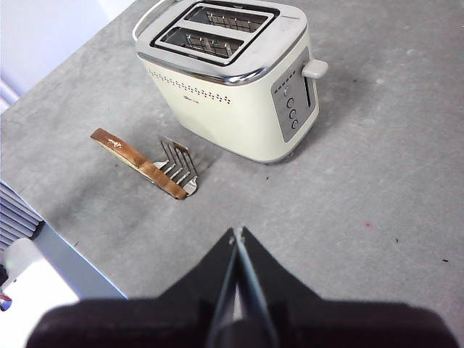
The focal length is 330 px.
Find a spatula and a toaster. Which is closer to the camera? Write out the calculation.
Spatula: pixel (177, 170), depth ≈ 55.8 cm
Toaster: pixel (232, 94), depth ≈ 39.3 cm
Comparison: 39.3 < 55.8
Answer: toaster
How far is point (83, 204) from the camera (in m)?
0.58
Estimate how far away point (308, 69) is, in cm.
41.1
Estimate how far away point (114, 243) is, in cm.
51.1
